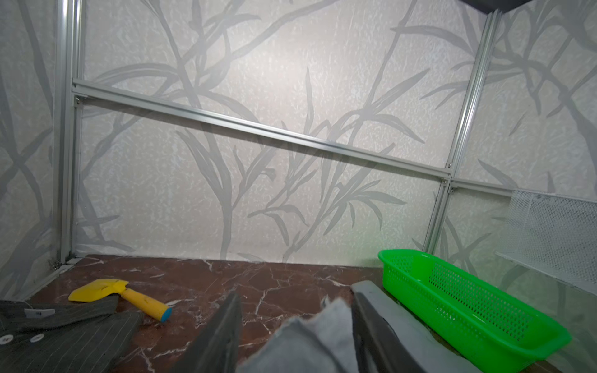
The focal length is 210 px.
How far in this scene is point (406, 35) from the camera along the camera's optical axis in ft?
2.31

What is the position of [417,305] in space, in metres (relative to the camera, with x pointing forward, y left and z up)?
(0.550, -0.317, -0.295)

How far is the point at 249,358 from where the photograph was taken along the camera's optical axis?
0.36 metres

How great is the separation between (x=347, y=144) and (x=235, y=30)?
1.504 feet

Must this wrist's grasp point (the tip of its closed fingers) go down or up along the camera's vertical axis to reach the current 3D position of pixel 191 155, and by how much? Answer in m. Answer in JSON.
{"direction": "up", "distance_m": 0.131}

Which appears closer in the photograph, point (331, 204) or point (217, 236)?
point (217, 236)

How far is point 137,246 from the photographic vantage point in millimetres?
604

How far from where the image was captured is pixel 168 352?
347mm

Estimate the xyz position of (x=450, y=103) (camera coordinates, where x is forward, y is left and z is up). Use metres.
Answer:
(0.800, -0.586, 0.293)

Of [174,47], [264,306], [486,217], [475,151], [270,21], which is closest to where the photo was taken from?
[264,306]

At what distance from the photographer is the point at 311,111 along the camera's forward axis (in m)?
0.67

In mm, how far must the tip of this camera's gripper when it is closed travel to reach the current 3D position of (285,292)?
503

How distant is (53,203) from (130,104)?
0.949 ft

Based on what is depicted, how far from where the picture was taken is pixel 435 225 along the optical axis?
85.9 cm

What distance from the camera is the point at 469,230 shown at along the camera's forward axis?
759 mm

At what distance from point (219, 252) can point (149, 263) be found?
7.28 inches

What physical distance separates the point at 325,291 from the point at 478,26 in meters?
1.03

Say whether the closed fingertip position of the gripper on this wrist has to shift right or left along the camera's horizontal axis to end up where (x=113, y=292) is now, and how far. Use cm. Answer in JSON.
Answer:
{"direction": "left", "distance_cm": 35.8}

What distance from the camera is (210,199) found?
25.05 inches

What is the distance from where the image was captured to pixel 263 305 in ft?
1.61

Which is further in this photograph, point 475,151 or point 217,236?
point 475,151

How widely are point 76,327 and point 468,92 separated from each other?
1201mm

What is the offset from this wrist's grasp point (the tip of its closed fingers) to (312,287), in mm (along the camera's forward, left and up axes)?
(502, -43, -219)

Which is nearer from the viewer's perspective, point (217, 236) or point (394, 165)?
point (217, 236)

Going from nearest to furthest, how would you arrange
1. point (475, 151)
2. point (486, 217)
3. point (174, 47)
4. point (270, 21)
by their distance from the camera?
point (174, 47) < point (270, 21) < point (486, 217) < point (475, 151)

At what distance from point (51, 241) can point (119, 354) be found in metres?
0.45

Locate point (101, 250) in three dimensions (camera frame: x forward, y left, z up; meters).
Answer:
(0.577, 0.541, -0.168)
